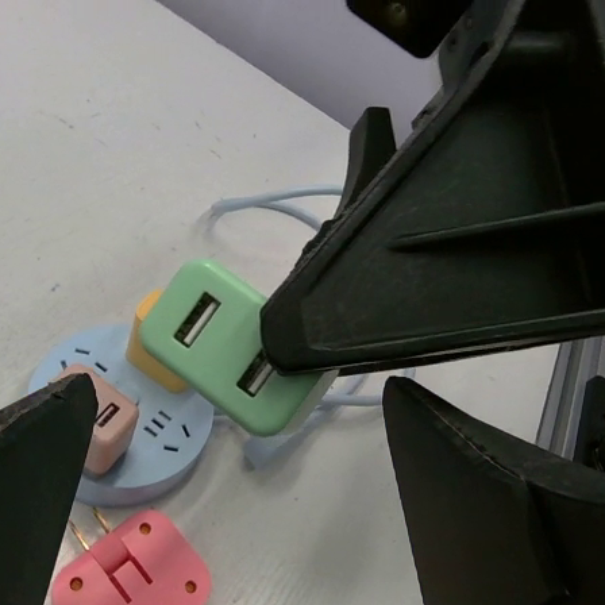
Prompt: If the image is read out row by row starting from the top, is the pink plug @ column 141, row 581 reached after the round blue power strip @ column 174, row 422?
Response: Yes

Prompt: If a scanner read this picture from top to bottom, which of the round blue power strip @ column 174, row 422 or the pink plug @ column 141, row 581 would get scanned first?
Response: The round blue power strip

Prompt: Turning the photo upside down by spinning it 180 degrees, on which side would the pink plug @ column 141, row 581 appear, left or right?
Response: Right

